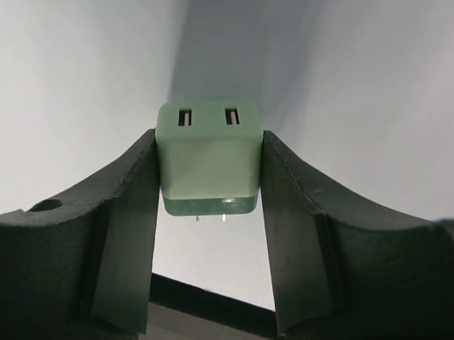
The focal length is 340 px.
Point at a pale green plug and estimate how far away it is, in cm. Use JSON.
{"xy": [209, 152], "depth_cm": 12.5}
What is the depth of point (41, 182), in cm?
20.1
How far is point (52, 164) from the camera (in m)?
0.19
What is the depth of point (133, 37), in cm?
14.1
